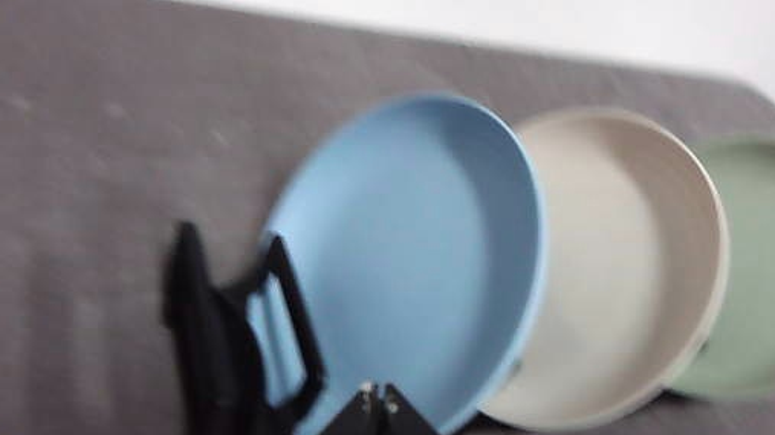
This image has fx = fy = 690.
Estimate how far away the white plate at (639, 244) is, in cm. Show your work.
Real span ≈ 18.5 cm
Edge pixels: (594, 424), (633, 115)
Span in pixels = √((633 - 594)² + (424 - 115)²) = 311 px
Depth = focal length × real span / span in pixels = 690 × 18.5 / 311 = 41.0 cm
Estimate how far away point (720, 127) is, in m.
0.944
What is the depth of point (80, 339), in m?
0.404
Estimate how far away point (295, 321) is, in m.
0.372
